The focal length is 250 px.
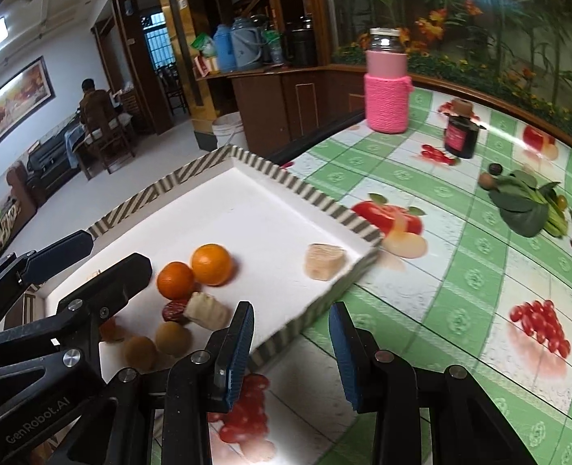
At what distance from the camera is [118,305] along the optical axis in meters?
0.087

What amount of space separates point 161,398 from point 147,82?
3.816 metres

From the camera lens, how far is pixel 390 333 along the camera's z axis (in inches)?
6.33

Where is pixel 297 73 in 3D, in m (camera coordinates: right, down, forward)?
(0.063, -0.864, 1.166)

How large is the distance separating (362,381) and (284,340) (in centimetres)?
9.2

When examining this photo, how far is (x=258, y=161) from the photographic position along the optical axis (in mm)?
272

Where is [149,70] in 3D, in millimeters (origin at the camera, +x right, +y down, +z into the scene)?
(-1862, -2254, 2546)

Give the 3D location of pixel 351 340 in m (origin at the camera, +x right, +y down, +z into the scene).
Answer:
(0.024, 0.040, 0.084)

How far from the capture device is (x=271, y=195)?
0.899ft

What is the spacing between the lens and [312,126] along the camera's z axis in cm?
141.1

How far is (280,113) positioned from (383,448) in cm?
151.4

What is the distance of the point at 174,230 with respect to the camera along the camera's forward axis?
253 mm

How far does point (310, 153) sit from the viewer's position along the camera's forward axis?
1.145 ft

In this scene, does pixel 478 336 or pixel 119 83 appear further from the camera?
pixel 119 83

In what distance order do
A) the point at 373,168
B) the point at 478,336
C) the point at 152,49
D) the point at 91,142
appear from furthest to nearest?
the point at 152,49
the point at 91,142
the point at 373,168
the point at 478,336

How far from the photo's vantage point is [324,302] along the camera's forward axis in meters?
0.162

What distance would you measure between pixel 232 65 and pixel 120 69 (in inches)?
139.77

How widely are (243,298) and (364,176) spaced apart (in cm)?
21.1

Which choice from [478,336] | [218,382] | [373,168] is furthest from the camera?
[373,168]

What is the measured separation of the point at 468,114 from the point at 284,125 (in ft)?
4.078

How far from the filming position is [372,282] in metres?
0.194

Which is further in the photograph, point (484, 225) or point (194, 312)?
point (484, 225)

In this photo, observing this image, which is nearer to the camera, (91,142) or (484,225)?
(484,225)
